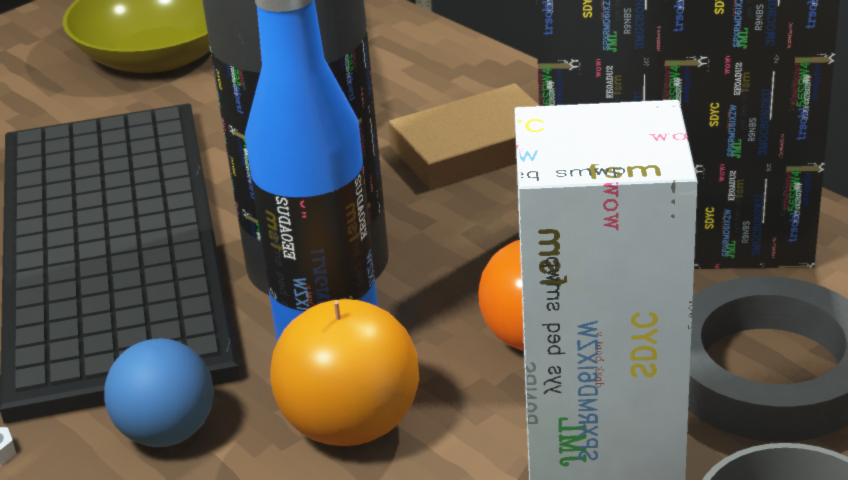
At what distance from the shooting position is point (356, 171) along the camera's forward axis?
0.822m

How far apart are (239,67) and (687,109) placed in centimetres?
24.7

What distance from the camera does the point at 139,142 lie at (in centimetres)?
105.9

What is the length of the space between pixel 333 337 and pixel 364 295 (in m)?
0.081

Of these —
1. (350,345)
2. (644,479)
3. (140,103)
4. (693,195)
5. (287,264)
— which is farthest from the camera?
(140,103)

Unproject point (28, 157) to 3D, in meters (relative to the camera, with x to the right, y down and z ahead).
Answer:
(-0.266, -0.056, 1.054)

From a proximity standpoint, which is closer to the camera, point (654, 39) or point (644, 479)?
point (644, 479)

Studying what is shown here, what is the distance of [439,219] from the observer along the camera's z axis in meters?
0.989

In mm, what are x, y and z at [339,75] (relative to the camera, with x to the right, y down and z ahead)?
(-46, -89, 851)

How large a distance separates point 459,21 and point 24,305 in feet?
2.560

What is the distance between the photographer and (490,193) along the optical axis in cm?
101.0

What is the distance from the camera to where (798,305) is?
0.862 meters

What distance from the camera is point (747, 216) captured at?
0.903 metres

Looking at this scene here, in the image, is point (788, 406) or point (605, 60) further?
point (605, 60)

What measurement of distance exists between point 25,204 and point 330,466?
31.7 cm

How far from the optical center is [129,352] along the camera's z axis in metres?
0.812

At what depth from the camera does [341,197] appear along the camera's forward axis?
818 mm

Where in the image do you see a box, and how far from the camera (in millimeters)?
(606, 288), 658 millimeters
